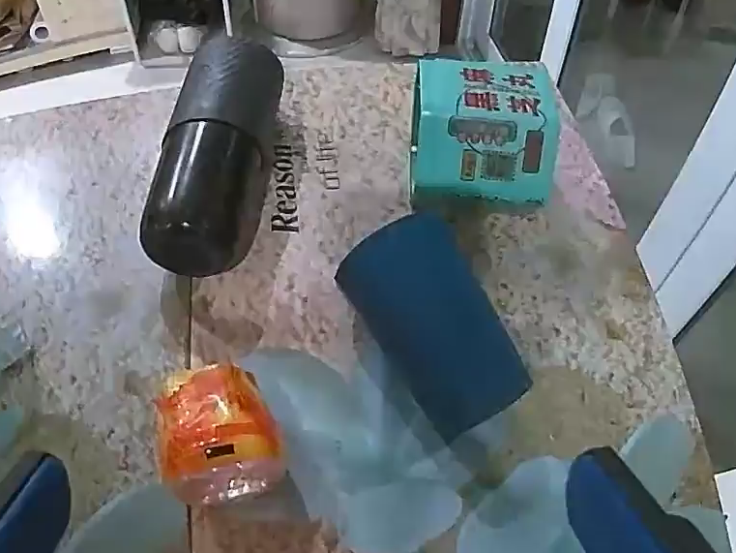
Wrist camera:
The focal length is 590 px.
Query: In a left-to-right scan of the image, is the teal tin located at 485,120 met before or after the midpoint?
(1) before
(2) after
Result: 2
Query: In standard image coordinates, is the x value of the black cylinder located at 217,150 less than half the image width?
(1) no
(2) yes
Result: 2
